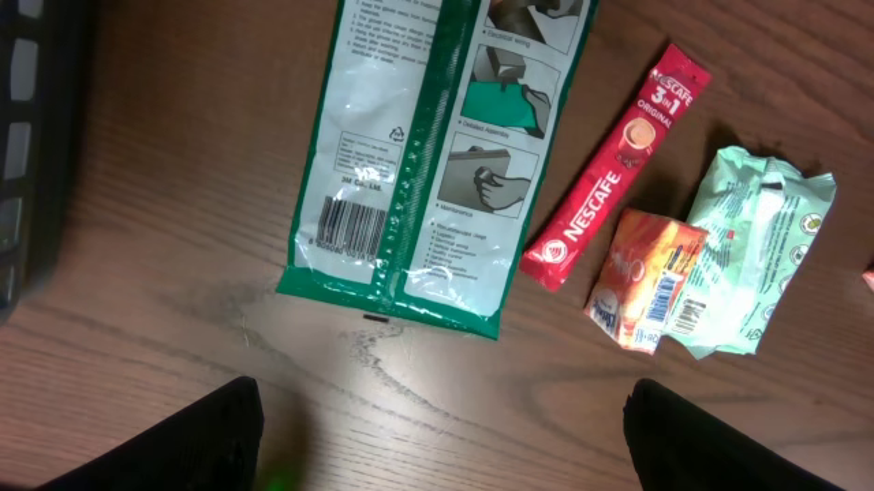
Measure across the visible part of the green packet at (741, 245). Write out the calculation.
True span: about 12.8 cm
Opposite edges: (692, 352), (781, 161)
Span in the image = sqrt((781 - 692)^2 + (352 - 161)^2) = 211 px
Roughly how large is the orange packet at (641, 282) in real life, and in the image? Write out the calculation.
True span: about 7.1 cm
Opposite edges: (618, 341), (667, 218)
Span in the image = sqrt((667 - 618)^2 + (341 - 218)^2) = 132 px
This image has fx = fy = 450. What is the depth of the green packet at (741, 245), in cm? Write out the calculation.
Depth = focal length * true span / span in the image = 450 * 12.8 / 211 = 27.3 cm
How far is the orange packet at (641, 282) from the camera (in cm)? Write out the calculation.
Depth = focal length * true span / span in the image = 450 * 7.1 / 132 = 24.2 cm
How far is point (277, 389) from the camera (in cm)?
29.3
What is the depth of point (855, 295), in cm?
30.1
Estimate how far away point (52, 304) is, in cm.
27.1
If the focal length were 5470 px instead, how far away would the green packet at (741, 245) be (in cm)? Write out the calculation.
Depth = focal length * true span / span in the image = 5470 * 12.8 / 211 = 331.8 cm
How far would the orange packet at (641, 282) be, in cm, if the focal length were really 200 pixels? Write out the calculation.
Depth = focal length * true span / span in the image = 200 * 7.1 / 132 = 10.8 cm
